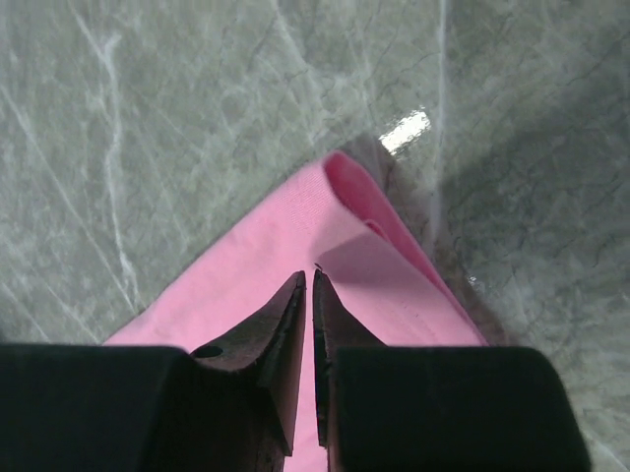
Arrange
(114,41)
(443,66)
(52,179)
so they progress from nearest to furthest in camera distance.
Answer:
1. (443,66)
2. (114,41)
3. (52,179)

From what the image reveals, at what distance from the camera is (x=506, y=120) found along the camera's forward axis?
0.373ft

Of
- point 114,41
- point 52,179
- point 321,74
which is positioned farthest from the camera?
point 52,179

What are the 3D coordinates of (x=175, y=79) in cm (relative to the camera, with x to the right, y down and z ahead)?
(-6.7, -7.1, 17.5)

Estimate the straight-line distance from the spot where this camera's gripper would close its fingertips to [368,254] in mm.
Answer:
26

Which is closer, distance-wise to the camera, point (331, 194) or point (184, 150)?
point (331, 194)

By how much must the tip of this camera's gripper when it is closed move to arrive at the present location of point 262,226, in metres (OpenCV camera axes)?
(-0.022, -0.022, 0.025)

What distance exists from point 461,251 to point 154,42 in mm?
160

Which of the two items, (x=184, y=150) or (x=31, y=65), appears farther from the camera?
(x=31, y=65)

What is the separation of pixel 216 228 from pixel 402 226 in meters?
0.103

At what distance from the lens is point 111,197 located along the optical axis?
243 mm

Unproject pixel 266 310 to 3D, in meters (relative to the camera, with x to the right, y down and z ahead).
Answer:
(-0.015, 0.020, 0.103)

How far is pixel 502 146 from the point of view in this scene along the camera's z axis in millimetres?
117

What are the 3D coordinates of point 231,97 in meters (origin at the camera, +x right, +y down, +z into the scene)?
(-0.038, -0.057, 0.162)

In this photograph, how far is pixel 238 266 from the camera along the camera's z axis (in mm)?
197

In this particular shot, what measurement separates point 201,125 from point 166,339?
0.156m

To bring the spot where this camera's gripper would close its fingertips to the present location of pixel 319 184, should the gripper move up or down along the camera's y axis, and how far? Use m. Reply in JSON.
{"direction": "up", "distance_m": 0.037}

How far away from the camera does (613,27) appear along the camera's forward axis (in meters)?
0.094

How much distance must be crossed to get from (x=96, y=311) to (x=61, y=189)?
0.113 meters

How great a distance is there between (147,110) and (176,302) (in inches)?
4.43

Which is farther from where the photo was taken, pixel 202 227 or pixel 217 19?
pixel 202 227

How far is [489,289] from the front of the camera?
5.42 inches

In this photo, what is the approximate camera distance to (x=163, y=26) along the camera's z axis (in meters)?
0.166

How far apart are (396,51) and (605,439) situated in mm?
154

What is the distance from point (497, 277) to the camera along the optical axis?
0.134 metres

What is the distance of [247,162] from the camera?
17.2 centimetres

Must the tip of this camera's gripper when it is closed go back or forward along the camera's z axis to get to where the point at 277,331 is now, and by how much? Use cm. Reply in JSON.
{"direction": "back", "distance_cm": 6.1}
